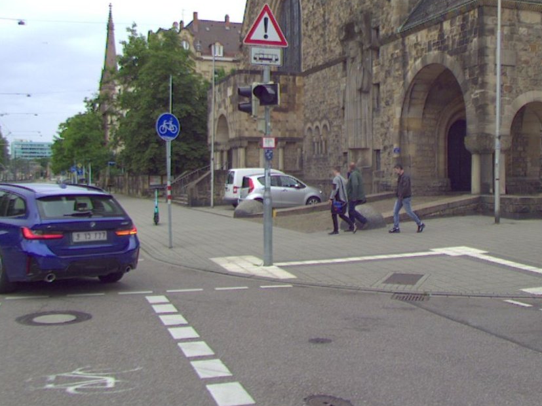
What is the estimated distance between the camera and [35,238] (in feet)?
27.6

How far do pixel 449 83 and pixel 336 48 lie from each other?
23.6 ft

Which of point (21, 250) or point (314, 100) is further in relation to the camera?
point (314, 100)

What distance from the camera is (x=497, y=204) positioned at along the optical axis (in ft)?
57.4

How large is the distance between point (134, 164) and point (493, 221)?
3346cm

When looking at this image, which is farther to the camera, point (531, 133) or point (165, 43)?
point (165, 43)

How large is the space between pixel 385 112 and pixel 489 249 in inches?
549

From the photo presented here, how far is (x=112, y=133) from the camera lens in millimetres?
49869

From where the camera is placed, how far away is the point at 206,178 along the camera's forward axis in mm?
33376

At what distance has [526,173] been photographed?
89.2ft

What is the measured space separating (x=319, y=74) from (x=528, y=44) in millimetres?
13647

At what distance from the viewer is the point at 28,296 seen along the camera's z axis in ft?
28.2

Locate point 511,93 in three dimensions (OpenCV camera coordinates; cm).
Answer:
(773, -338, 2035)

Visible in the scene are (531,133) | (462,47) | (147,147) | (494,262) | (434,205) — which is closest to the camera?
(494,262)

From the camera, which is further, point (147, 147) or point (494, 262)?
point (147, 147)

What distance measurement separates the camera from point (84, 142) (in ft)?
176

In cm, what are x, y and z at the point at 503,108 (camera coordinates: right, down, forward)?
(741, -289, 2016)

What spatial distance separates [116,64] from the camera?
54.2 meters

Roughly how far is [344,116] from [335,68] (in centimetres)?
314

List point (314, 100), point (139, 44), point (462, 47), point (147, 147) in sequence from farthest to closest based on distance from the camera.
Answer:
point (139, 44) → point (147, 147) → point (314, 100) → point (462, 47)

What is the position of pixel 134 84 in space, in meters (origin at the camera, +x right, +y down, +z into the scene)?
(-10.33, -8.77, 50.10)

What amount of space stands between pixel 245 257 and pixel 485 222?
808cm

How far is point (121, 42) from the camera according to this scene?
54.7 metres
